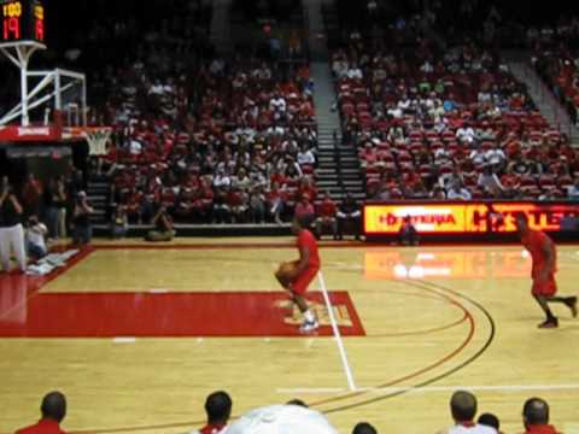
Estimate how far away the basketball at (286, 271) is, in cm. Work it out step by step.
Edge pixels: (275, 272), (298, 271)
Real size ≈ 28.9 cm
Apparent size = √((298 − 275)² + (272 − 271)²) = 23 px
Focal length ≈ 860 px
Distance from the camera = focal length × real size / apparent size = 860 × 28.9 / 23 = 1080.6 cm
